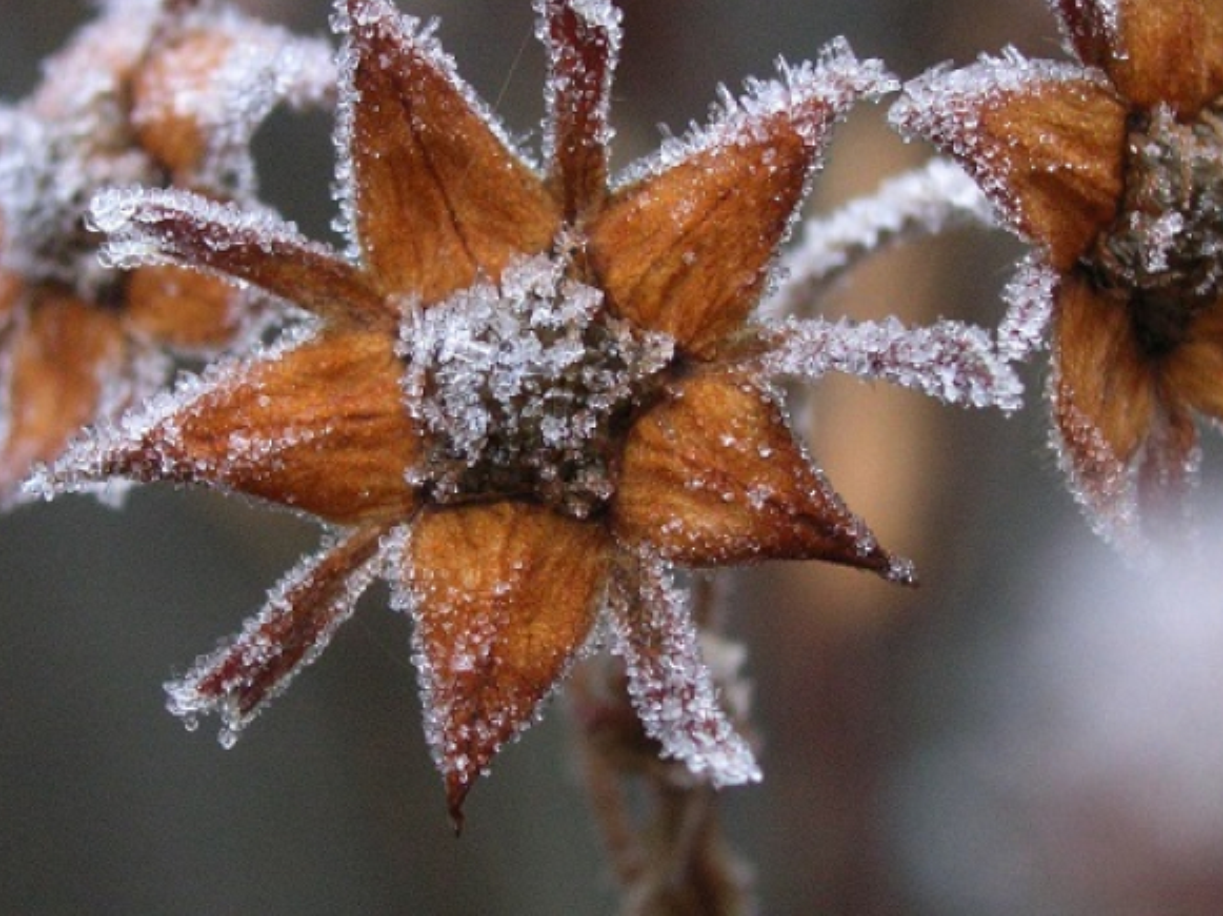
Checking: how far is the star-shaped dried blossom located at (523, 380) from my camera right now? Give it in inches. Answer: about 2.3 inches
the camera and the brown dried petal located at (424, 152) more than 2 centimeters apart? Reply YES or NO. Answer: YES
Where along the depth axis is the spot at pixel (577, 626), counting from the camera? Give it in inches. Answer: about 2.2 inches
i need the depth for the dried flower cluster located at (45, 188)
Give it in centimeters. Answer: about 6.6 centimeters
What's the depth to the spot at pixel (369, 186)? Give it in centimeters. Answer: about 5.8 centimeters
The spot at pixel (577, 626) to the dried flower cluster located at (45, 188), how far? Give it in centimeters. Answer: about 1.9 centimeters
